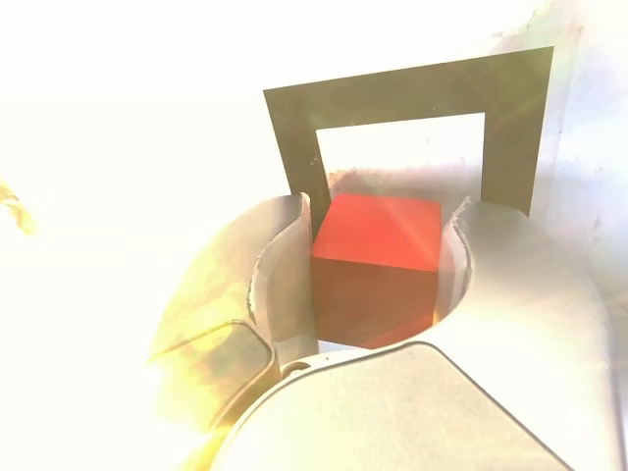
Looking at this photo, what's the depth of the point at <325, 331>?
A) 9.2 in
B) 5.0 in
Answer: B) 5.0 in
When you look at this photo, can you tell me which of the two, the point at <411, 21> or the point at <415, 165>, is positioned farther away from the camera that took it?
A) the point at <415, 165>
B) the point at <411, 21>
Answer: A) the point at <415, 165>
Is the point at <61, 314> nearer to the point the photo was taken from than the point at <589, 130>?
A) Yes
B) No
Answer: B) No
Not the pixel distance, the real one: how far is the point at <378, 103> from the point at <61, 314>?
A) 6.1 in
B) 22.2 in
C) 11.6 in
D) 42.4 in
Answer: C) 11.6 in
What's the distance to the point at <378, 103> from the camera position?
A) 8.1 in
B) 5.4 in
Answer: B) 5.4 in
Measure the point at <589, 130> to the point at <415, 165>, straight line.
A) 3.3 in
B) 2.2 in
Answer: B) 2.2 in
